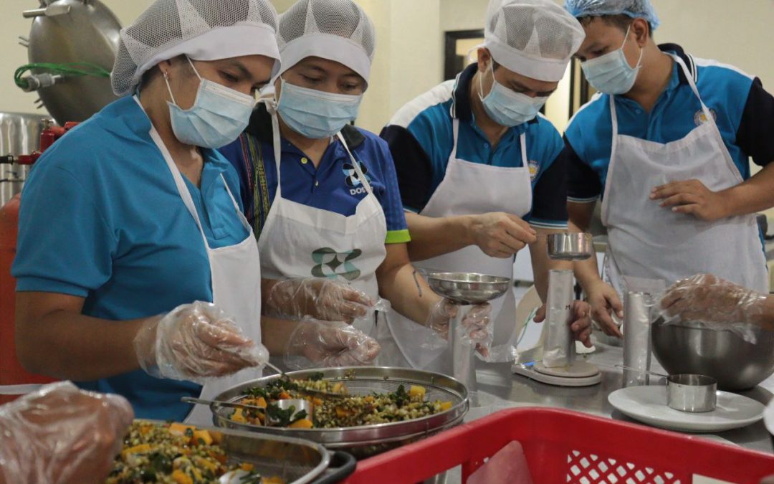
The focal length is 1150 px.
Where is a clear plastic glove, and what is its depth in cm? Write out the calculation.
Location: (196, 345)
Edge pixels: (134, 343), (267, 350)
Size in the image = √((267 - 134)² + (350 - 343)²) = 133 px
Real size ≈ 18.1 cm
Distance = focal length · real size / size in the image = 1150 · 18.1 / 133 = 156.5 cm
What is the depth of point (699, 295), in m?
1.904
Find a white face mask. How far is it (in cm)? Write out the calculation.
Location: (211, 115)
Edge pixels: (170, 120), (251, 109)
Size in the image = √((251 - 170)² + (120 - 109)²) = 82 px
Real size ≈ 13.1 cm
Distance = focal length · real size / size in the image = 1150 · 13.1 / 82 = 183.7 cm
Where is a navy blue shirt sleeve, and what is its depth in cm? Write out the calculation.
Location: (409, 166)
Edge pixels: (396, 125), (421, 210)
Size in the image = √((421 - 396)² + (210 - 125)²) = 89 px
Real size ≈ 18.8 cm
Distance = focal length · real size / size in the image = 1150 · 18.8 / 89 = 242.9 cm
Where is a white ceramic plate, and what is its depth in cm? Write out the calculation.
Location: (685, 421)
Edge pixels: (608, 399), (762, 416)
Size in the image = √((762 - 608)² + (416 - 399)²) = 155 px
Real size ≈ 24.2 cm
Distance = focal length · real size / size in the image = 1150 · 24.2 / 155 = 179.5 cm
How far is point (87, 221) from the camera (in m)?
1.659
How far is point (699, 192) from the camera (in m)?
2.492
